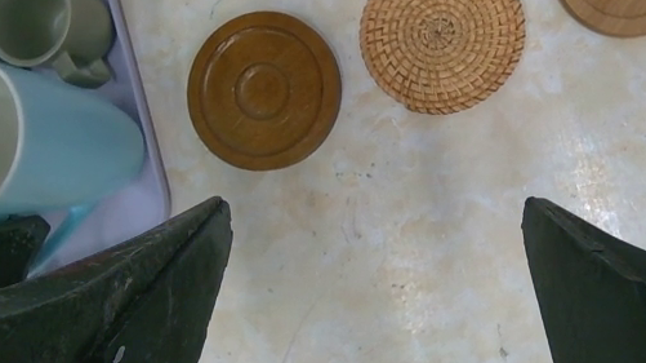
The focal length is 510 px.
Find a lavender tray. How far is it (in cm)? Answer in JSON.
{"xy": [137, 209], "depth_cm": 36.4}
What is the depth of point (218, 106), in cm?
35.1
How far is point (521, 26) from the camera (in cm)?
32.2
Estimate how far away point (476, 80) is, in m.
0.33
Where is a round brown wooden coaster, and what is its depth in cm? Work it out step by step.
Pixel: (266, 82)
Endpoints: (264, 12), (264, 169)
Span in the image = 169 − 12 = 157 px
Actual span ≈ 10.8 cm
Distance from the camera = focal length × actual span / span in the image = 510 × 10.8 / 157 = 35.1 cm
